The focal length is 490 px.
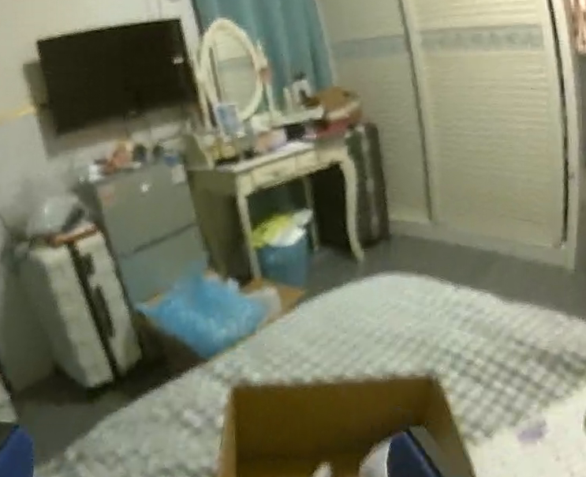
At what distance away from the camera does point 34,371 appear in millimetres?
1838

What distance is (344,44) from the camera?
266.0 cm

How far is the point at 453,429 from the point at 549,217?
2085 mm

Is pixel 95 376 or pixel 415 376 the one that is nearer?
pixel 415 376

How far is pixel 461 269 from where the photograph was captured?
227.3cm

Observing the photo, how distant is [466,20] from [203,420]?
7.267 ft

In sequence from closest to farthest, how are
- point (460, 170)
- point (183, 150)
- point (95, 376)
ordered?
point (95, 376)
point (183, 150)
point (460, 170)

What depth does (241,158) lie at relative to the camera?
2.13 meters

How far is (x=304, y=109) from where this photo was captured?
241.7cm

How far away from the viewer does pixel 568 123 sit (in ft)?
6.32

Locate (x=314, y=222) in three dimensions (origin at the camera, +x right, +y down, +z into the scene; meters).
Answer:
(0.119, -0.090, 2.698)

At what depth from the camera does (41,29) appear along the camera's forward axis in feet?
5.59

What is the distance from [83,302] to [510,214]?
2.00 metres

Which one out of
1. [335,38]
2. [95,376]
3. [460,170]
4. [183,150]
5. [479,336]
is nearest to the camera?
[479,336]

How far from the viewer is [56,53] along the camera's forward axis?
170.0 cm

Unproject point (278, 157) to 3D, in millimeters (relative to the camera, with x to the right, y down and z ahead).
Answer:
(-60, -355, 2130)

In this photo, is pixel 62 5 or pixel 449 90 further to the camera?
pixel 449 90

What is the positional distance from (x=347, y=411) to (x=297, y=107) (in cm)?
216.3

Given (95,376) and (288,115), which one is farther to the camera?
(288,115)

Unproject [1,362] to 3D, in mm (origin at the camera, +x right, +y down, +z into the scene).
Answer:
(-1211, 502, 1731)

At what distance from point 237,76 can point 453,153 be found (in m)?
1.15

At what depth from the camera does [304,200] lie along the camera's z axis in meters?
2.63

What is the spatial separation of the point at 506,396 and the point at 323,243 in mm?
2176
